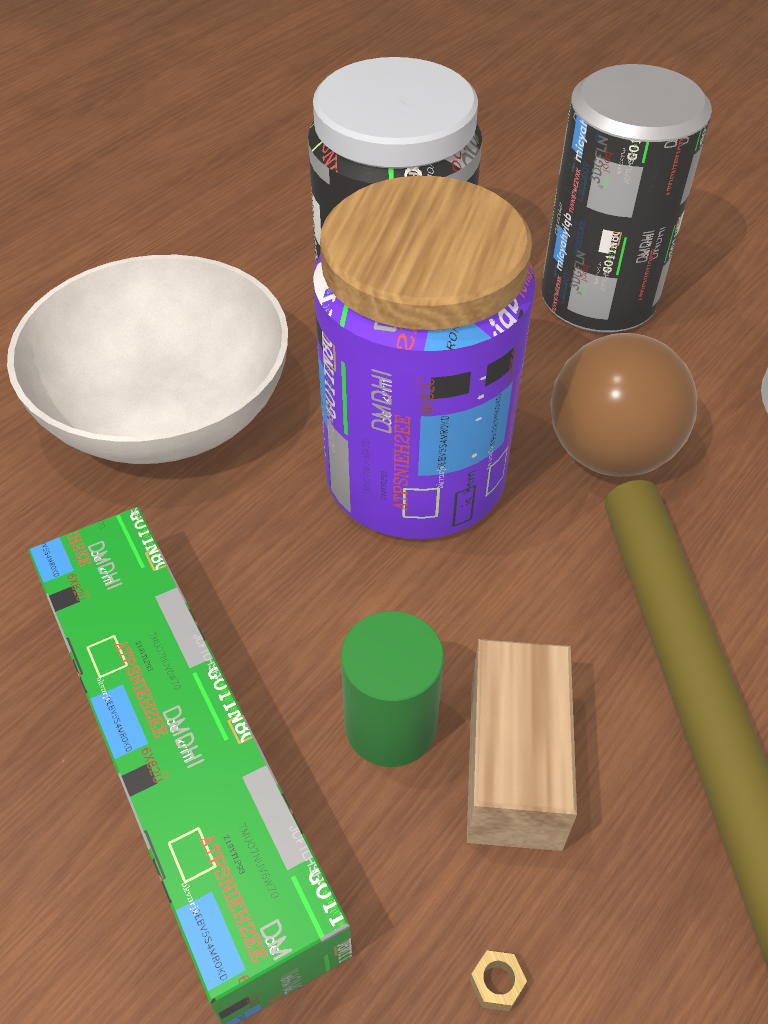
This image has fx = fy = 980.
> Which has more distance from the camera: the box @ x=192, y=771 or the can @ x=622, y=194? Answer in a sentence.
Comparing the can @ x=622, y=194 with the box @ x=192, y=771, the object at greater depth is the can.
> Ranking the surface at x=64, y=406 and the block @ x=521, y=746 by distance from the camera, which comes out farther? Answer in a sentence.
Between the surface at x=64, y=406 and the block @ x=521, y=746, the object deeper in the scene is the surface at x=64, y=406.
> Q: distance between the can @ x=622, y=194 and the block @ x=521, y=746? Answer in a sentence.
distance from the can @ x=622, y=194 to the block @ x=521, y=746 is roughly 27.4 centimeters
